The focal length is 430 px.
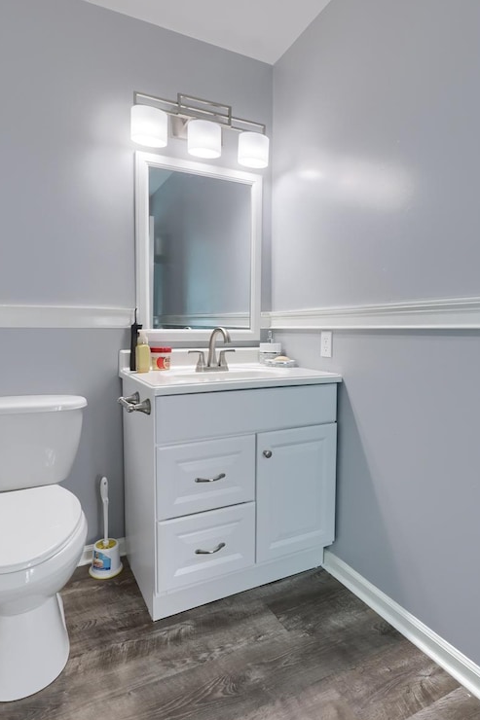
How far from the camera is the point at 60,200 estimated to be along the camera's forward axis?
169 centimetres

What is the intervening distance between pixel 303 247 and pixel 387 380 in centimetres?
78

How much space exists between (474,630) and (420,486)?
0.40 m

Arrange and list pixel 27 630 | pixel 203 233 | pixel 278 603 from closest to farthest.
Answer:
pixel 27 630 < pixel 278 603 < pixel 203 233

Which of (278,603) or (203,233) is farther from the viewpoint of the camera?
(203,233)

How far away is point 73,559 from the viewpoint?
1.22m

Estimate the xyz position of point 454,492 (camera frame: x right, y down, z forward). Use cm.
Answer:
(64, 39, 127)

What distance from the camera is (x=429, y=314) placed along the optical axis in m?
1.31

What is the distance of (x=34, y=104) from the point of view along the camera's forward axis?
163 centimetres

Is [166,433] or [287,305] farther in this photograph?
[287,305]

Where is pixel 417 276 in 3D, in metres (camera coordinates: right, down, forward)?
(0.57, -0.27, 1.36)

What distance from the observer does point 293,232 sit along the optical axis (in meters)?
2.01

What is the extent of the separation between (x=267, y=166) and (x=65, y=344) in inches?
51.1

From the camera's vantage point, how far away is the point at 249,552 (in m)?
1.59

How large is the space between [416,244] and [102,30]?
5.10 ft

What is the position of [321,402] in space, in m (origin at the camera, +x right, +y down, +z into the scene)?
(0.32, 0.16, 1.68)

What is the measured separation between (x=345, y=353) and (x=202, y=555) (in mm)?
918

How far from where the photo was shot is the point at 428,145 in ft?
4.26

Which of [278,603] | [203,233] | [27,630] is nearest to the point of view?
[27,630]

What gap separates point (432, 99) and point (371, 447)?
1.16 meters

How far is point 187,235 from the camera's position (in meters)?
1.96

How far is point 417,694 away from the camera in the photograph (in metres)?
1.21

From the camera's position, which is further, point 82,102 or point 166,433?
point 82,102
